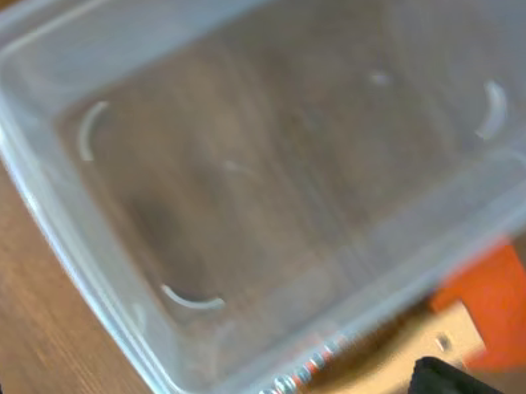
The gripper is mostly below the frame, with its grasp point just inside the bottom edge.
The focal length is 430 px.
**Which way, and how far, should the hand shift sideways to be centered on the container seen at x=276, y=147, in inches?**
1.8 inches to the right, approximately.

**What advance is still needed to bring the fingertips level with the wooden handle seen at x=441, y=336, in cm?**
Close to 15.4 centimeters.

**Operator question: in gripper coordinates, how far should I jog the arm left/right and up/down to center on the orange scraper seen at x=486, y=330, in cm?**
Move 18.9 centimeters to the right and 11.7 centimeters down.

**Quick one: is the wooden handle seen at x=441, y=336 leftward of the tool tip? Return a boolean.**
False

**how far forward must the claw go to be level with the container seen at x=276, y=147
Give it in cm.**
Approx. 21.0 centimeters.

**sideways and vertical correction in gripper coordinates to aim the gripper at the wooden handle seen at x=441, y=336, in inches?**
The alignment correction needed for the wooden handle seen at x=441, y=336 in the gripper frame is 6.1 inches to the right and 4.5 inches down.

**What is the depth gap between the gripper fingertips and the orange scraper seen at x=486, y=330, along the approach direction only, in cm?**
16.1 centimeters or so.

